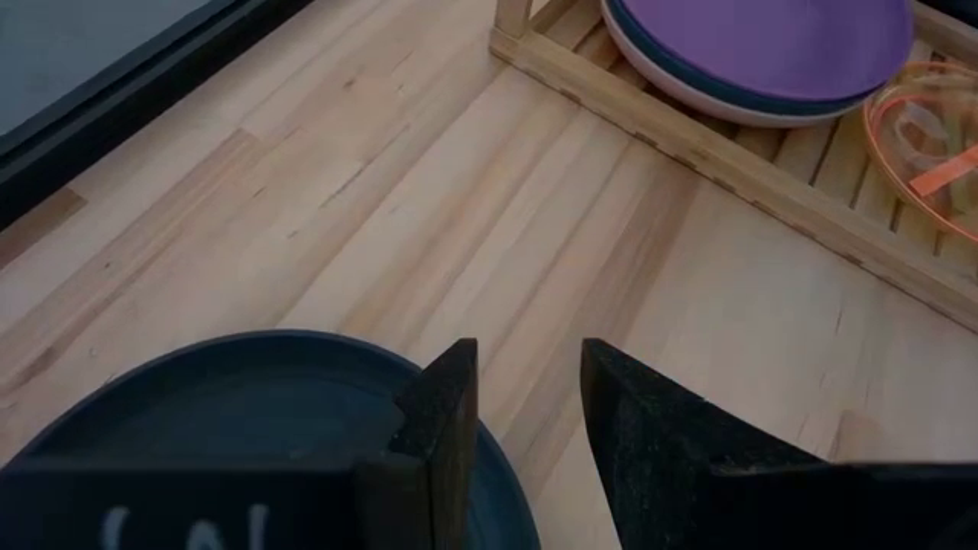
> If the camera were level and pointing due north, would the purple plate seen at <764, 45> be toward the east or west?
east
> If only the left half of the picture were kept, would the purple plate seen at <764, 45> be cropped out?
yes
